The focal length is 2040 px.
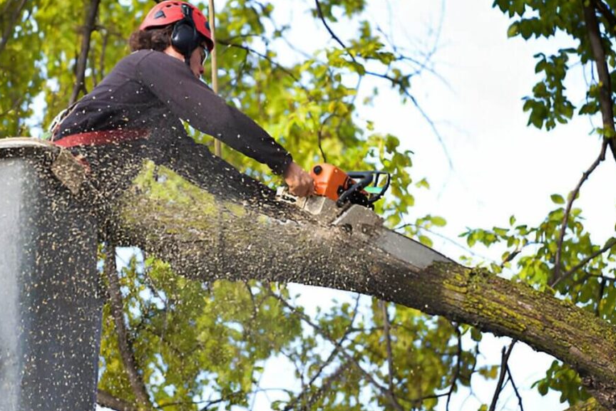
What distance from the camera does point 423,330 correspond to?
16969mm

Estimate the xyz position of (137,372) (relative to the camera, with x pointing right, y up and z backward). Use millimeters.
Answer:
(-1056, -1032, -12650)

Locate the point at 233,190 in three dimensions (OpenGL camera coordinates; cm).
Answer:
(-30, 6, -814)

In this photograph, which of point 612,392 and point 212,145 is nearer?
point 612,392

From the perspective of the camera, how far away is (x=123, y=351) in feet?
41.3

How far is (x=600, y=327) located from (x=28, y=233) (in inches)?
113

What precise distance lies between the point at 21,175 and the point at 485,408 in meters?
7.08

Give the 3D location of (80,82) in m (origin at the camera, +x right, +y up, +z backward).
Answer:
(-1.56, 0.84, -14.03)

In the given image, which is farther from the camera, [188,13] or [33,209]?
[188,13]

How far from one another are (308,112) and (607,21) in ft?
7.19

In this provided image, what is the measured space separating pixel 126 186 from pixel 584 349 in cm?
210

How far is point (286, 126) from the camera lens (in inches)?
567

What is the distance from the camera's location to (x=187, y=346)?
13.9m

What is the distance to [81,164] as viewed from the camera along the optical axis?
725cm

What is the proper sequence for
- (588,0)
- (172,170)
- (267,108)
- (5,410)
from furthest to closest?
(267,108)
(588,0)
(172,170)
(5,410)

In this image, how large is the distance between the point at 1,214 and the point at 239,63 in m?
14.5

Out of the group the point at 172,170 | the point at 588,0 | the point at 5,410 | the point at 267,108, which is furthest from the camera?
the point at 267,108

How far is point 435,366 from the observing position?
55.0 feet

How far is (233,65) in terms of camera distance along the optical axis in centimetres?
2165

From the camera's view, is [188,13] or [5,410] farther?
[188,13]

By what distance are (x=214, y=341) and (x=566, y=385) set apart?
2555 millimetres

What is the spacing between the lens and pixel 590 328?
339 inches

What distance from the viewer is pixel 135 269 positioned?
492 inches
